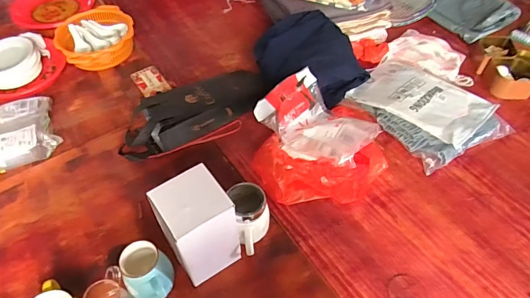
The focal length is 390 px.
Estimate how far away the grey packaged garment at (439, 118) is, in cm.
98.9
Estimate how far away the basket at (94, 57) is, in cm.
115.6
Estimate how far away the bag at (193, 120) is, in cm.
94.5
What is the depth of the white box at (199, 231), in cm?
68.9
